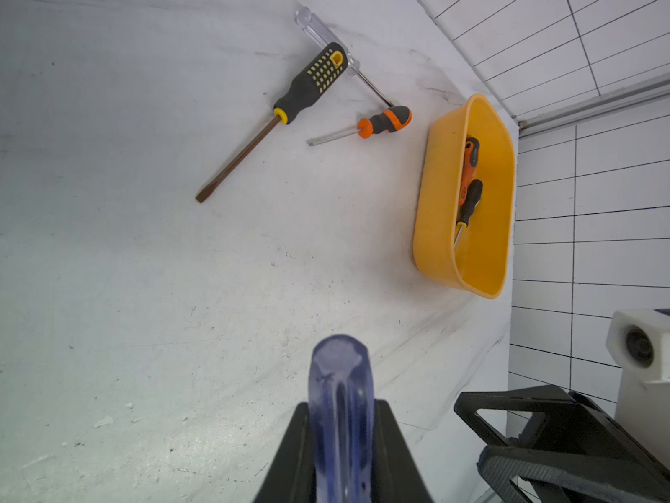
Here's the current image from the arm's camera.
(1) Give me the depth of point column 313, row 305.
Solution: 27.6 centimetres
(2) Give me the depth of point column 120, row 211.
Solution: 18.0 centimetres
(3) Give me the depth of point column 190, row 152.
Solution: 20.6 centimetres
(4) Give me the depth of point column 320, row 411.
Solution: 7.6 centimetres
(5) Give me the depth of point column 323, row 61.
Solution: 25.4 centimetres
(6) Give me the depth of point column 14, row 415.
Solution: 15.0 centimetres
